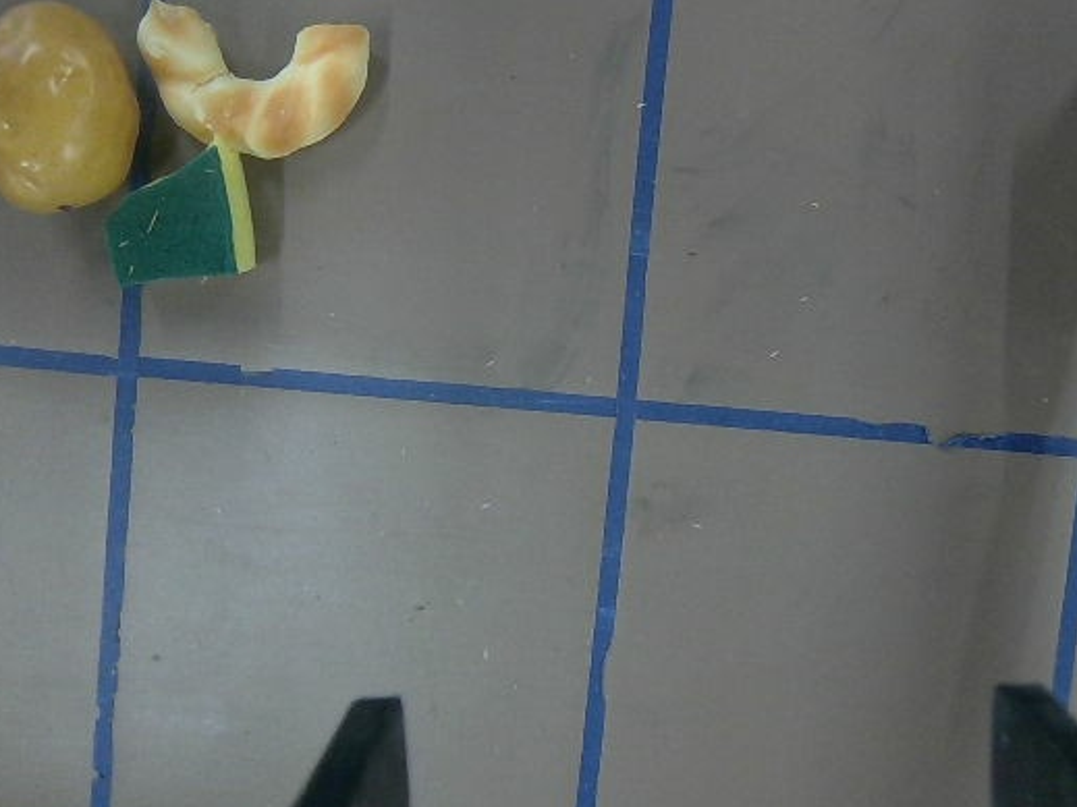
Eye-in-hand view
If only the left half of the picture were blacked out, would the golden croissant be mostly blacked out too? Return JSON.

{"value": "yes"}

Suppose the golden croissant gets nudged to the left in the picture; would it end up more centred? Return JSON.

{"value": "no"}

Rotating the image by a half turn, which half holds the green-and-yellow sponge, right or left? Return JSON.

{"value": "right"}

